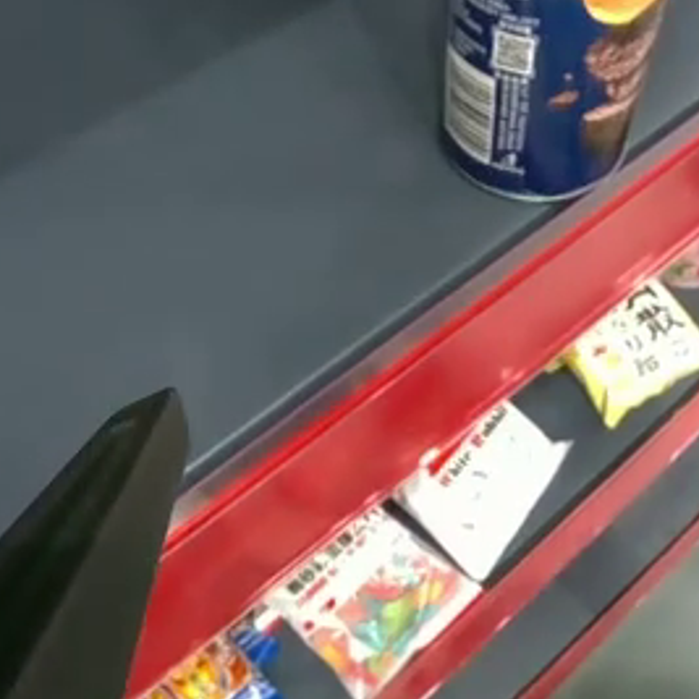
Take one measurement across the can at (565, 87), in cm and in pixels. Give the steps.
Physical span ≈ 6.0 cm
Opposite edges: (447, 83), (641, 90)
Span in the image = √((641 - 447)² + (90 - 83)²) = 194 px
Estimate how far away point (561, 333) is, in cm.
29.6
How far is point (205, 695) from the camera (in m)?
0.570
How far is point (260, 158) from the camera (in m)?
0.290
